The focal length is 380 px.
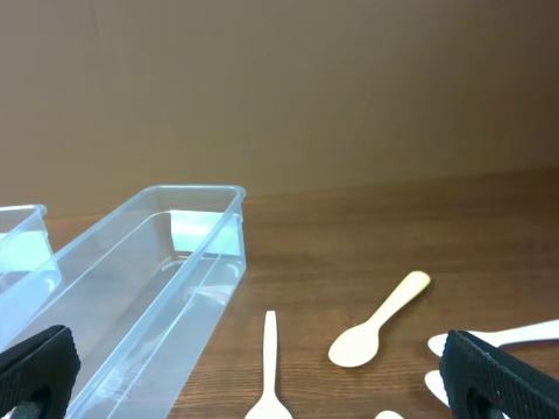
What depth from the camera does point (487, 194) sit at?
1.847 ft

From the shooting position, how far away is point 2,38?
0.491 m

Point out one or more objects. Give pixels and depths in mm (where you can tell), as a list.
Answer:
- empty container (158, 292)
- yellow spoon (379, 320): 339 mm

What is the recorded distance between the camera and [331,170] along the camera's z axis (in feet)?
2.021

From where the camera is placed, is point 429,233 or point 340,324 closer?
point 340,324

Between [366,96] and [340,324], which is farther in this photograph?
[366,96]

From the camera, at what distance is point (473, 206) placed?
0.537m

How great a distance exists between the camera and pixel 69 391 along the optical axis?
3.51 inches

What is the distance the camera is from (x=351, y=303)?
37.6 centimetres

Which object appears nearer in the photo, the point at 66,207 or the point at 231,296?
the point at 231,296

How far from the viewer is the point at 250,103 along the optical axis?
557 mm

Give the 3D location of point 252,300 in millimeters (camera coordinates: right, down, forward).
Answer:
(-29, 95, 391)

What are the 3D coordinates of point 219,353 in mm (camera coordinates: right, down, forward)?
(-53, 127, 330)

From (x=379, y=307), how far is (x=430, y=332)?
5.0 cm

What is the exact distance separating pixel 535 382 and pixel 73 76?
1.988ft

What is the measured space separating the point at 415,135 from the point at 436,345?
37.2cm

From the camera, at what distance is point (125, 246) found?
0.404 metres

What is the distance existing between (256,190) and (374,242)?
0.747 ft
